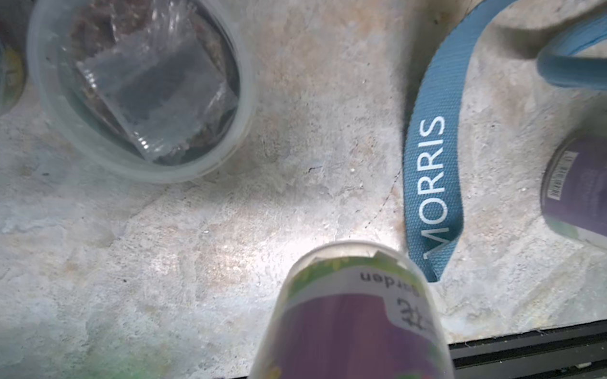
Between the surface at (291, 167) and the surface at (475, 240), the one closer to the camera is the surface at (291, 167).
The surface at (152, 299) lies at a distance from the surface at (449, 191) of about 19.1 centimeters.
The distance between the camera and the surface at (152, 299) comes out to 19.7 centimeters.
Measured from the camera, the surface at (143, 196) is 18.5 centimeters away.
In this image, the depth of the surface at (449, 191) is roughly 20.1 centimeters.
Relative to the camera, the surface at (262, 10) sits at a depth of 17.5 centimeters.
